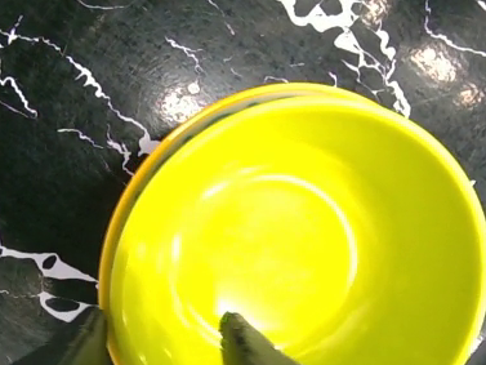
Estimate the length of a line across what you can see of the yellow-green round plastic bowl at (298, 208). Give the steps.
Real span ~ 11.3 cm
Edges: (102, 306), (483, 220)
Span in pixels = sqrt((483 - 102)**2 + (306 - 220)**2) = 391 px
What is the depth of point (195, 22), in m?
0.21
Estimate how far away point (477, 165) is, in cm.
23.8
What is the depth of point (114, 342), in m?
0.15
